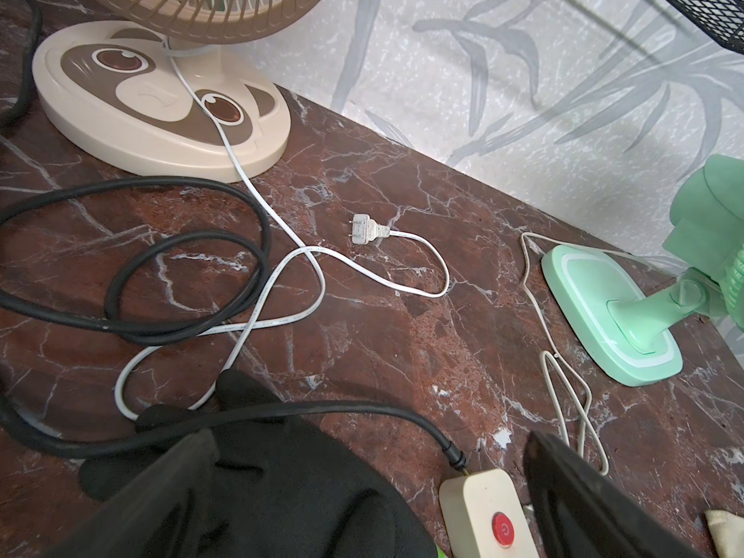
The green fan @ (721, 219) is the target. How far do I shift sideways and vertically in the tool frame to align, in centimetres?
Right: 36.6 centimetres and down: 2.5 centimetres

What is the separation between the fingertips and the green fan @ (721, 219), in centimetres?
44.9 centimetres

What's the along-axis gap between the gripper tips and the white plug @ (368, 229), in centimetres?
24.6 centimetres

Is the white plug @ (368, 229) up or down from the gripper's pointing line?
Down

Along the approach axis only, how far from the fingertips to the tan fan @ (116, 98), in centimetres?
24.3 centimetres

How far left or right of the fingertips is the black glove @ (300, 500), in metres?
Left: 0.039 metres

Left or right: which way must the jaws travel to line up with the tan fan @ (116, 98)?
Left

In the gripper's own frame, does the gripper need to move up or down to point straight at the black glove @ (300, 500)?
Down

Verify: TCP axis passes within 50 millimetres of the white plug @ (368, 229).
Yes

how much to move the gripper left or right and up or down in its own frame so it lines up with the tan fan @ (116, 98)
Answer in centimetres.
Left: 21.2 centimetres and up: 8.1 centimetres

